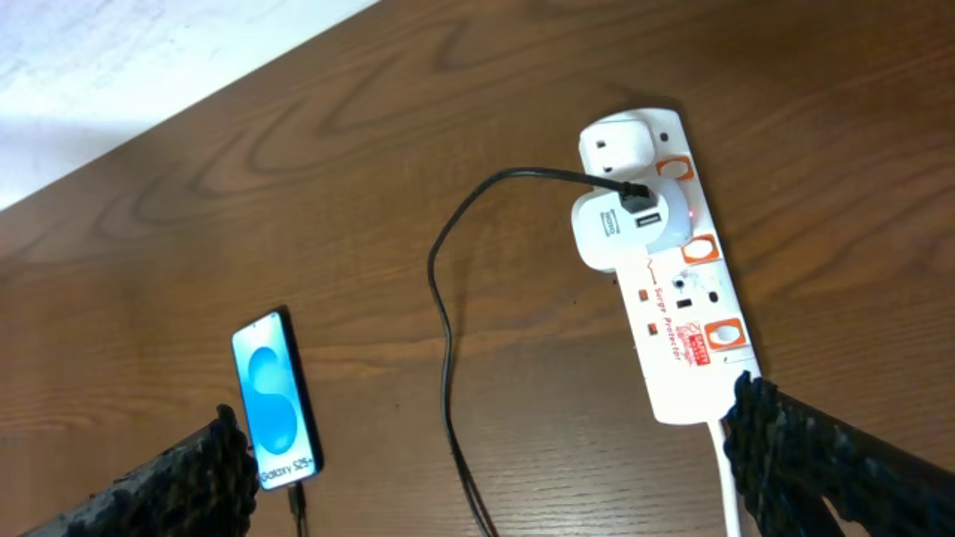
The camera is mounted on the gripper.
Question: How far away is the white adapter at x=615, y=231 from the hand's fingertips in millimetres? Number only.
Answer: 222

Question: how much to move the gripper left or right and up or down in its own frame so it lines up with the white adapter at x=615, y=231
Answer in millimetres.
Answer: 84 right, then 31 down

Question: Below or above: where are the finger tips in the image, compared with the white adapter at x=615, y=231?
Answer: below

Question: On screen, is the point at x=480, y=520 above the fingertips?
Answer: no

